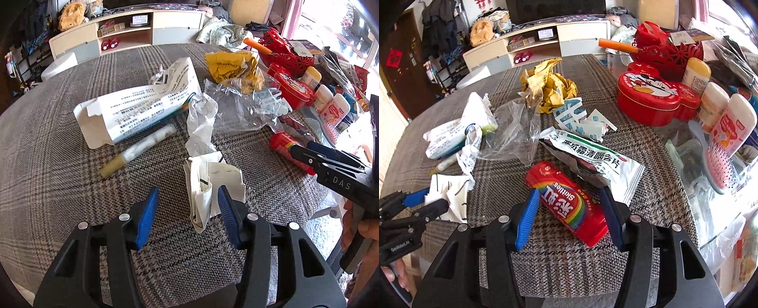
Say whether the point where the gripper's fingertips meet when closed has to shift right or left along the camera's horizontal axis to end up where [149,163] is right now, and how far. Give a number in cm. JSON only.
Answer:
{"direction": "left", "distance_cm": 4.3}

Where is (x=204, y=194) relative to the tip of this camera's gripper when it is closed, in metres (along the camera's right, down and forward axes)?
(0.012, -0.003, -0.022)

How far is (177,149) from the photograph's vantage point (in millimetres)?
169

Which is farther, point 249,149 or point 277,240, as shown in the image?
point 249,149

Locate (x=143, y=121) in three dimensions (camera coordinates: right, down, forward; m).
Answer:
(-0.045, -0.031, 0.134)

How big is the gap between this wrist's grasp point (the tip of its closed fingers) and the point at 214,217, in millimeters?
39

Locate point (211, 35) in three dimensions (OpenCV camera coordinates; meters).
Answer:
(0.212, -1.174, 1.092)

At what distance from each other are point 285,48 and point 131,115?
1.597ft

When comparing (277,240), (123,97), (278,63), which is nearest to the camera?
(277,240)

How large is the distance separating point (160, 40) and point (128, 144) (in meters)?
1.386

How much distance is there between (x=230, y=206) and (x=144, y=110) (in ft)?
0.359

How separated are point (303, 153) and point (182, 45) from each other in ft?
1.383

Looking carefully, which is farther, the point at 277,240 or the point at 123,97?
the point at 123,97

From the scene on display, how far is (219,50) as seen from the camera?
0.365 m

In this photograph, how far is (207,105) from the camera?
0.168m

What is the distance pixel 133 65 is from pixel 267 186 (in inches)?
13.25

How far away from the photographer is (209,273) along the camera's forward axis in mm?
103

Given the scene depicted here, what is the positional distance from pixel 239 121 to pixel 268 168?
7.8 centimetres

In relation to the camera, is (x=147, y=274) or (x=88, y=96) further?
(x=88, y=96)

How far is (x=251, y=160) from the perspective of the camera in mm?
174

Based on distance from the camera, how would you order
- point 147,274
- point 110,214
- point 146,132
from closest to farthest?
point 147,274 < point 110,214 < point 146,132

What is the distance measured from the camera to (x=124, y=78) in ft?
0.764

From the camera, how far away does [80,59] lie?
33.12 inches

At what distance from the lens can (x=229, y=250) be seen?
117mm

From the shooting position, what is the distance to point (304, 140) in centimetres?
17.2

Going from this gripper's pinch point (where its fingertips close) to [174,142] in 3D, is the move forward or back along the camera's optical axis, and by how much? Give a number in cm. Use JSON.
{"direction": "forward", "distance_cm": 4.2}

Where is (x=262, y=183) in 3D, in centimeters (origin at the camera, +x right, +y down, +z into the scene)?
(8.9, 3.7, 15.8)
